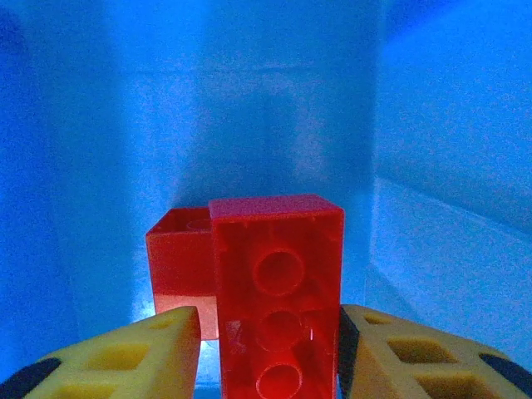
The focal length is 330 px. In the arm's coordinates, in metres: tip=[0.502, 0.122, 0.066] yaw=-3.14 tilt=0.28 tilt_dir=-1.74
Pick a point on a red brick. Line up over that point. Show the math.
Red brick: pixel (278, 275)
Spot straight below the gripper: (267, 323)
Gap right in the image ≈ 0.003 m
Gap up in the image ≈ 0.019 m
Image right, in the arm's axes = (cos(yaw), sin(yaw)) = (cos(-3.14), sin(-3.14)) = (-1.000, -0.002)
Image up, in the arm's axes = (-sin(yaw), cos(yaw)) = (0.002, -1.000)
Move = gap right * image right + gap up * image up = 0.003 * (-1.000, -0.002) + 0.019 * (0.002, -1.000) = (-0.003, -0.019) m
New position = tip + move = (0.502, 0.122) + (-0.003, -0.019) = (0.499, 0.103) m
Distance to move = sqrt((-0.003)^2 + (-0.019)^2) = 0.019 m
Lined up before moving (within 0.02 m)? 0.019 < 0.02, so yes
